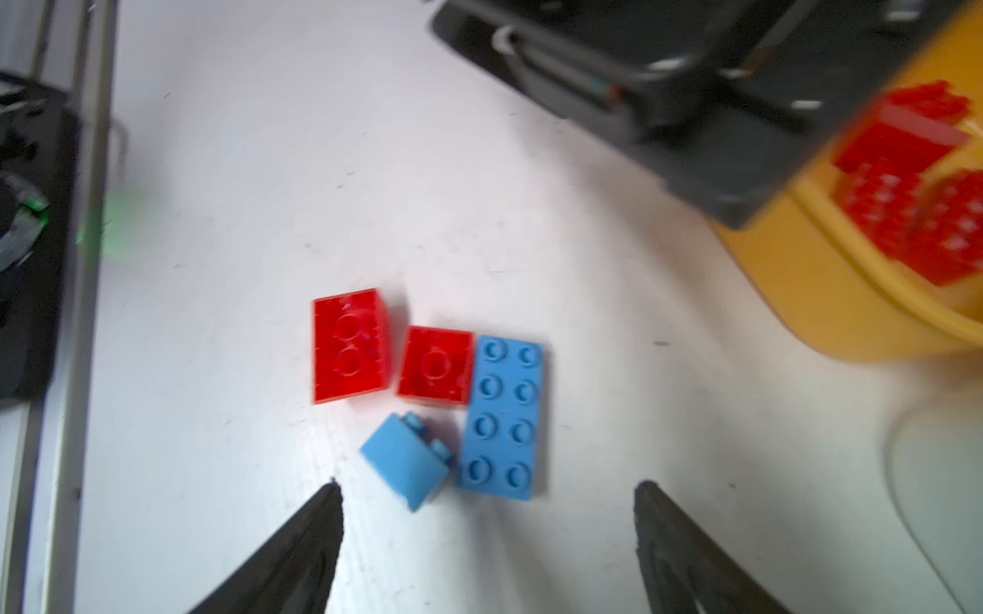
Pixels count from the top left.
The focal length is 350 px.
If the hand keeps moving straight where it points, how far until the fingertips are level with the blue brick at 496,469? No need to be exact. Don't use digits. Four centimetres
